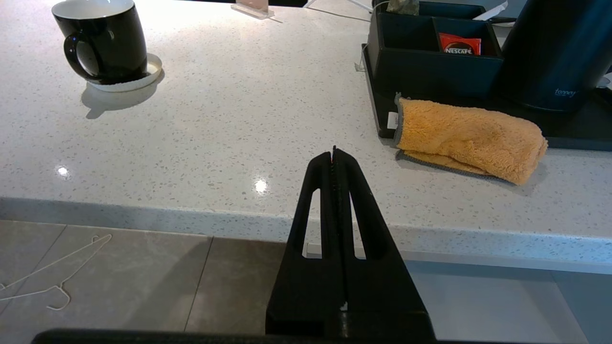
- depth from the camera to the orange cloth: 315 mm.
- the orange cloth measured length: 155 mm.
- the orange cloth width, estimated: 68 mm.
